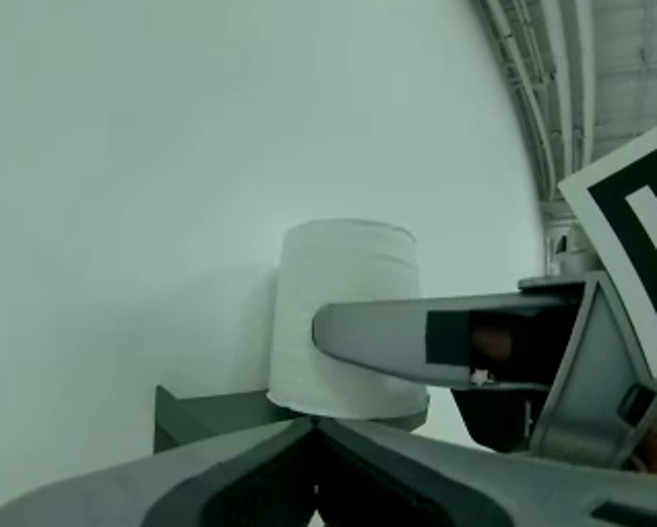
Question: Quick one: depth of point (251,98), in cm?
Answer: 20.8 cm.

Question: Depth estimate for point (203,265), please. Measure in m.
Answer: 0.181 m from the camera.

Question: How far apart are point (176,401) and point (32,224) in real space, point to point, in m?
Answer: They're about 0.113 m apart.

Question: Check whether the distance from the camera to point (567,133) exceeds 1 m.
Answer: yes

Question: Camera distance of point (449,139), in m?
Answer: Point (449,139) sits about 0.560 m away.

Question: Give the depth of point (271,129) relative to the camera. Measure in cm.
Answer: Its depth is about 22.4 cm.

